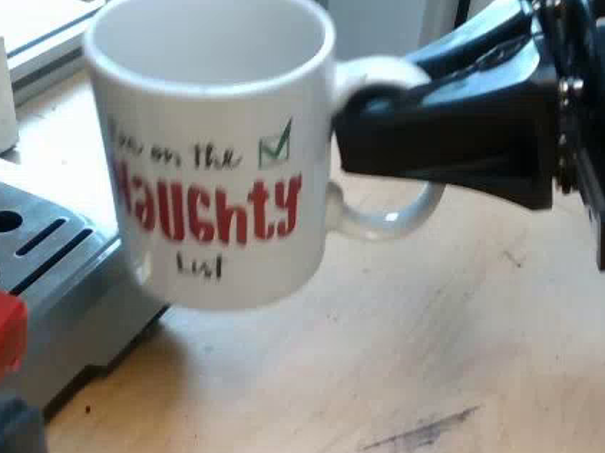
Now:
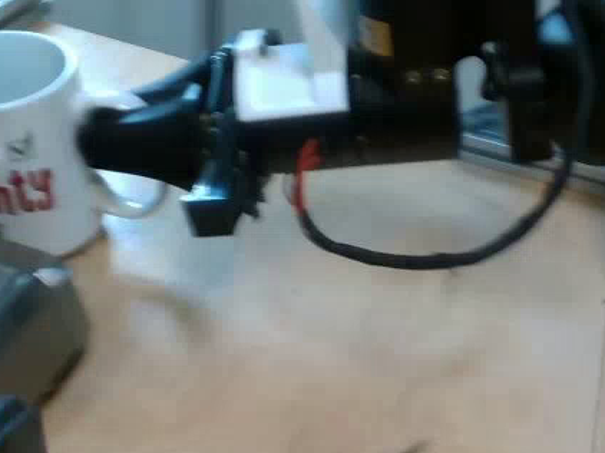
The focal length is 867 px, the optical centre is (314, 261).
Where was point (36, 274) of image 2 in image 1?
hidden
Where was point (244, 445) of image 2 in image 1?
[310, 395]
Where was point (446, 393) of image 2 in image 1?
[500, 368]
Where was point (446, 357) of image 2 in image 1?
[504, 337]
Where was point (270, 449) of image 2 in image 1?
[332, 401]
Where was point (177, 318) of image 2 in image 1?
hidden
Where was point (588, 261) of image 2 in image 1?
out of view
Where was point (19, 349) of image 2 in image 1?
[121, 291]
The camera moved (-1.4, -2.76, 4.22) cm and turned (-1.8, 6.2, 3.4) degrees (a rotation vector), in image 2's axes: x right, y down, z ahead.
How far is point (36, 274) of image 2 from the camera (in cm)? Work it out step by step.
Match in image 1: hidden, so can't triangulate
Estimated depth ≈ 37.7 cm
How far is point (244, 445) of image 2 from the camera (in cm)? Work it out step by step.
Match in image 1: (310, 395)
Lens distortion: small
With the camera's turn undone = (310, 395) rotated by (1.8, -6.2, -3.4) degrees = (223, 371)
Parallax in y = 371 - 445 = -74 px
Pixels from centre = 371 - 261 = 110 px
Depth = (focal length * move down - pixels from centre * move ahead) / parallax = (867 * (-2.76) - 110 * 4.22) / (-74) = (-2392.92 - 464.2) / (-74) = -2857.12 / (-74) = 38.6 cm
